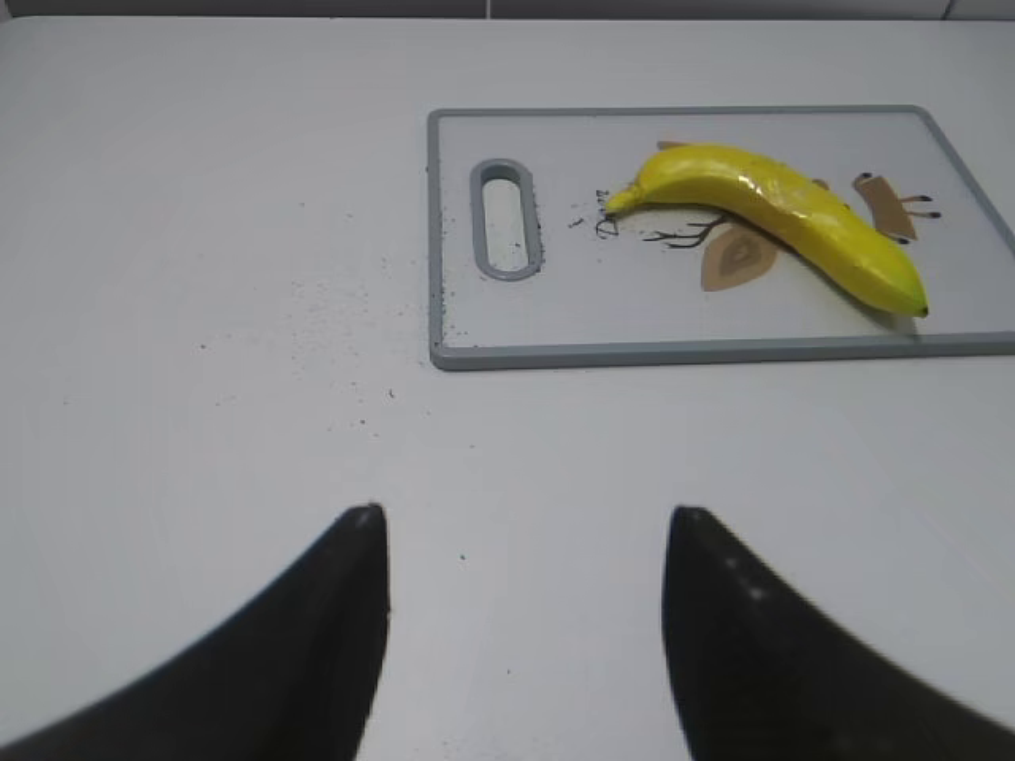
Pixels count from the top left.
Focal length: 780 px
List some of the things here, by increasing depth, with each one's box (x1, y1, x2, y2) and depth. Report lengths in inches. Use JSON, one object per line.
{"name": "gray cutting board", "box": [428, 106, 1015, 369], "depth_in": 17.7}
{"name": "yellow banana", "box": [606, 144, 928, 317], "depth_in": 18.2}

